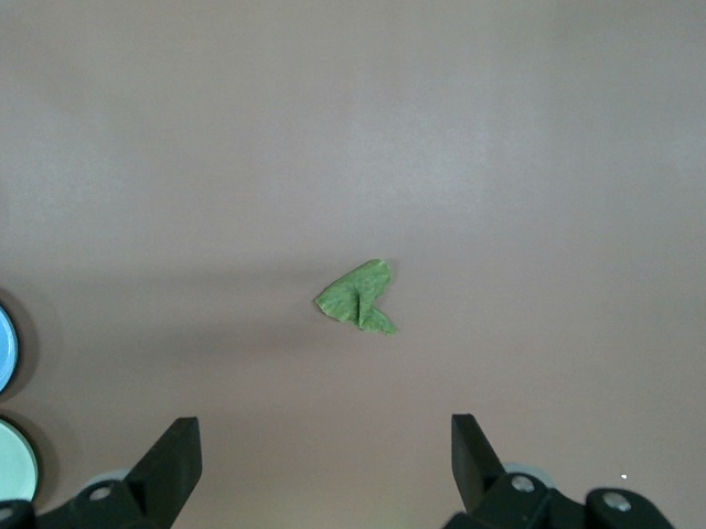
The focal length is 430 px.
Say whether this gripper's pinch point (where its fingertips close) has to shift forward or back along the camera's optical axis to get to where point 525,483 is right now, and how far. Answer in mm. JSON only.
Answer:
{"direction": "back", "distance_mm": 61}

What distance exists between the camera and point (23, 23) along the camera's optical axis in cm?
58.2

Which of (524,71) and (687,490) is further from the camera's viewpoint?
(687,490)

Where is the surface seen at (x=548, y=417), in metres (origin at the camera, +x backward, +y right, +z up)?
(-0.663, 0.302, -0.236)

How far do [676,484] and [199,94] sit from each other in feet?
3.11

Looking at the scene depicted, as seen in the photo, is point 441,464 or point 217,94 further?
point 441,464

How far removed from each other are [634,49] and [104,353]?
0.89 m

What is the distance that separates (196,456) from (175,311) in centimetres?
52.8

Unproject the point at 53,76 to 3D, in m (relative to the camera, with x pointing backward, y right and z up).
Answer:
(-0.591, -0.422, 0.266)

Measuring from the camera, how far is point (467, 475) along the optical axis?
0.428 ft

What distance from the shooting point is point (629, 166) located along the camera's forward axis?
2.019ft

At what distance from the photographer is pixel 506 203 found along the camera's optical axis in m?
0.62

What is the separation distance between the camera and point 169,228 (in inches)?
24.41

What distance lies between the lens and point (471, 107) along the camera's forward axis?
0.60 meters

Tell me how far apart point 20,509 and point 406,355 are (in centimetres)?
57.7

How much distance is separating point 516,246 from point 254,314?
40.2cm

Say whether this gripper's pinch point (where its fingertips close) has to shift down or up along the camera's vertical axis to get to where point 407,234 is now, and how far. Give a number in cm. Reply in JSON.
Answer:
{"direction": "up", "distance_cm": 10.7}

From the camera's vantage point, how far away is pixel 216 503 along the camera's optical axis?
674 millimetres

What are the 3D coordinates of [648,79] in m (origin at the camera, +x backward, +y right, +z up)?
(-0.600, 0.416, 0.265)

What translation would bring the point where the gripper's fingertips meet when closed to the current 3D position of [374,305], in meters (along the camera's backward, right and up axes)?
(-0.473, 0.039, 0.001)

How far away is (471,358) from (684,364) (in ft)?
1.09

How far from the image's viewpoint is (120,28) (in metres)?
0.58

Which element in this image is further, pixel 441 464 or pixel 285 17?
pixel 441 464

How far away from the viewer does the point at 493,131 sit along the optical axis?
0.61 m

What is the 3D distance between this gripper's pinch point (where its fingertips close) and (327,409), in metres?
0.52
